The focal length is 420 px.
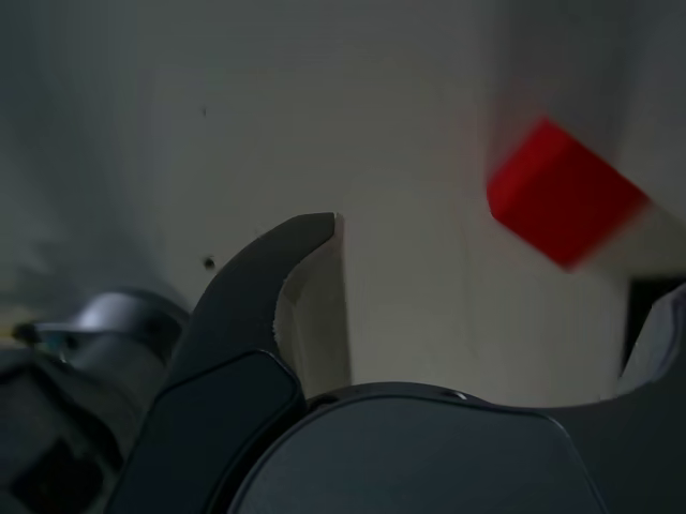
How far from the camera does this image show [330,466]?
0.054m

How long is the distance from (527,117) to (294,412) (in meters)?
0.174

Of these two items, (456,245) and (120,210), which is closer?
(456,245)

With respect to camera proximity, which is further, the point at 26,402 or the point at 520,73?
the point at 26,402

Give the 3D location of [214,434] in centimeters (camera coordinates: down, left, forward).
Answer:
(2.6, 1.9, 6.2)

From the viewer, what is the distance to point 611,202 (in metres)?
0.189

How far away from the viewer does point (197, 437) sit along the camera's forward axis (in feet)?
0.203

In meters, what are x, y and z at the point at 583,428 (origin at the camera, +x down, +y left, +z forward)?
(0.023, -0.032, 0.055)

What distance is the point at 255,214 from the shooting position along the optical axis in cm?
23.8

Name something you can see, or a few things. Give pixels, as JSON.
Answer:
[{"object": "red cube", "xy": [563, 193]}]

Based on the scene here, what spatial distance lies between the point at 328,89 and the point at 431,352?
0.163m

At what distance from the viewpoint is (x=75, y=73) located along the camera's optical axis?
0.725ft

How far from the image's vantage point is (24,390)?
210mm

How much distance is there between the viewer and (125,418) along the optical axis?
25.4 centimetres

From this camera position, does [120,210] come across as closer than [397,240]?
No

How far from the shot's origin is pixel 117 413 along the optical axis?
0.250 metres

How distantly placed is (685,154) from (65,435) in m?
0.329

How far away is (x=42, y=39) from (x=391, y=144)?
0.190 metres
